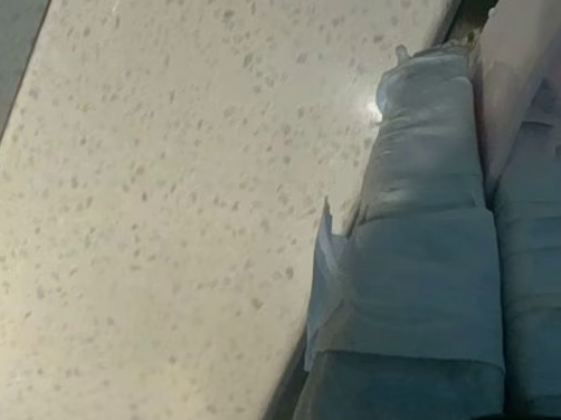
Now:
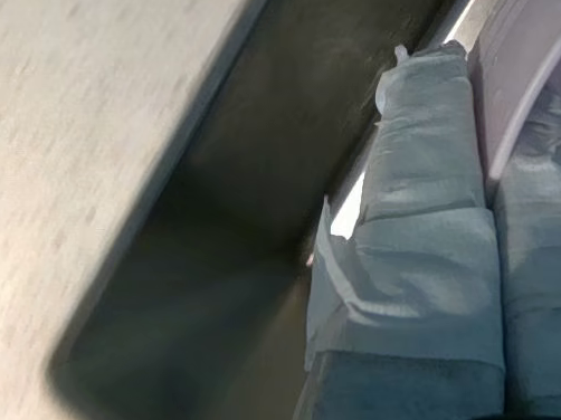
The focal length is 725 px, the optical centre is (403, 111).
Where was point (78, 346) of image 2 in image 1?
[283, 411]
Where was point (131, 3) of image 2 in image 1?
[310, 46]
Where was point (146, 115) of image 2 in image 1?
[340, 161]
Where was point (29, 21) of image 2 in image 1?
[199, 78]
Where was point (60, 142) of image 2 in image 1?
[247, 200]
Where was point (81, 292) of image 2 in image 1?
[285, 354]
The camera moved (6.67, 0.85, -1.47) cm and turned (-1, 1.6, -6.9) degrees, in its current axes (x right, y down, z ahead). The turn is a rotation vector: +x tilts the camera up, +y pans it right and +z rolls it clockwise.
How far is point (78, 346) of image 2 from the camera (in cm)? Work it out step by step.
Match in image 1: (283, 411)
Lens distortion: small
Corrected for the turn = (283, 411) rotated by (1, -1.6, 6.9) degrees = (229, 380)
Disparity in x = 229 − 78 = 151 px
Pixels from centre = 229 − 403 = -174 px
Depth = (focal length × move right − pixels from centre × move ahead) ÷ disparity = (725 × 6.67 − (-174) × (-1.47)) ÷ 151 = (4835.75 − 255.78) ÷ 151 = 4579.97 ÷ 151 = 30.3 cm
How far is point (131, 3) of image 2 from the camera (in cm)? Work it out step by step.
Match in image 1: (310, 46)
Lens distortion: small
Corrected for the turn = (310, 46) rotated by (1, -1.6, 6.9) degrees = (299, 21)
Disparity in x = 299 − 131 = 168 px
Pixels from centre = 299 − 403 = -104 px
Depth = (focal length × move right − pixels from centre × move ahead) ÷ disparity = (725 × 6.67 − (-104) × (-1.47)) ÷ 168 = (4835.75 − 152.88) ÷ 168 = 4682.87 ÷ 168 = 27.9 cm
